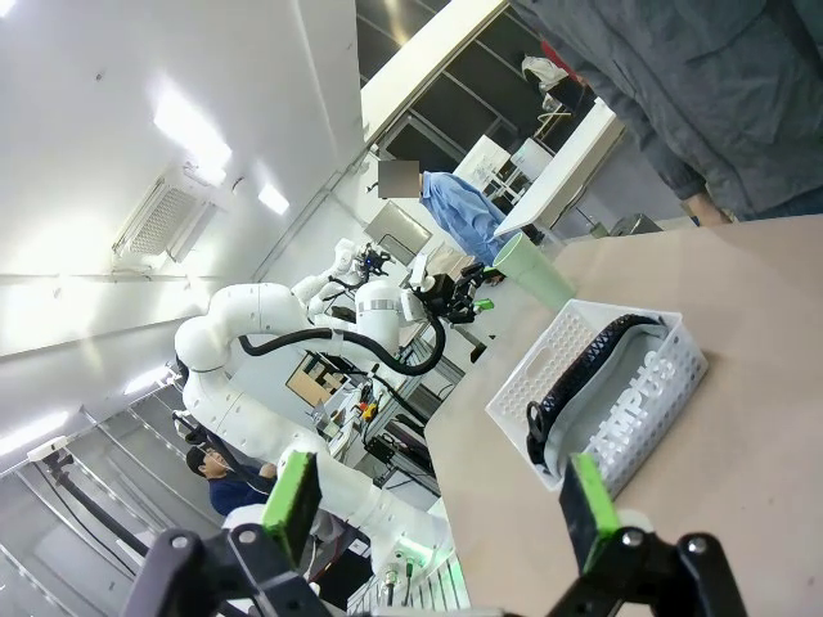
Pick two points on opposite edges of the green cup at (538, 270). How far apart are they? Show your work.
Physical span ~ 7.2 cm
Edges: (522, 287), (548, 261)
Span in the image = sqrt((548 - 522)**2 + (287 - 261)**2) = 37 px
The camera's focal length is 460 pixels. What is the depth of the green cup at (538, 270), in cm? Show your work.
Depth = focal length * physical span / span in the image = 460 * 7.2 / 37 = 89.5 cm
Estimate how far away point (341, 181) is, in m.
5.423
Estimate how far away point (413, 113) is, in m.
5.316
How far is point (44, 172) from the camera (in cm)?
148.2
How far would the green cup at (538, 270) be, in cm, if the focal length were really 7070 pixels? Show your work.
Depth = focal length * physical span / span in the image = 7070 * 7.2 / 37 = 1375.8 cm
